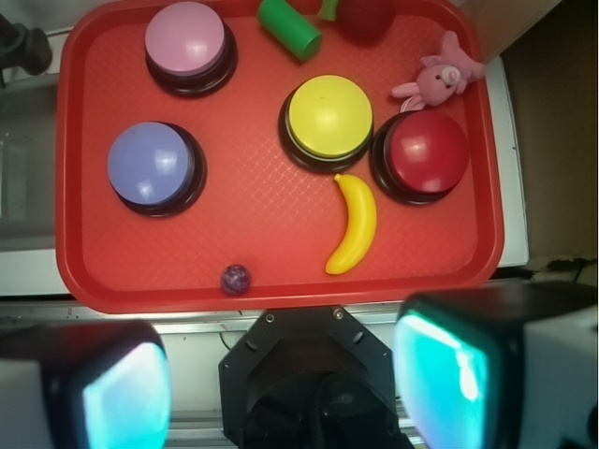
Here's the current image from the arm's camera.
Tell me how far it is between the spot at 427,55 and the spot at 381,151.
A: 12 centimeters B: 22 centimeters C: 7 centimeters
A: 12 centimeters
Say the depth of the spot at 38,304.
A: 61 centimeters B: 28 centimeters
B: 28 centimeters
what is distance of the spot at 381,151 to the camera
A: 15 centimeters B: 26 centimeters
B: 26 centimeters
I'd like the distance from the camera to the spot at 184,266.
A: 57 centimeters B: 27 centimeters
B: 27 centimeters
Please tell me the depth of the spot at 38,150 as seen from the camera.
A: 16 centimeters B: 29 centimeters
B: 29 centimeters
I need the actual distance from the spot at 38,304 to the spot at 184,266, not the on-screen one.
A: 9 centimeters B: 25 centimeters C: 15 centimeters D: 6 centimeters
C: 15 centimeters
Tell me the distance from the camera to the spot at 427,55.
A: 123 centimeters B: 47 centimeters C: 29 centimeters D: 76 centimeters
C: 29 centimeters
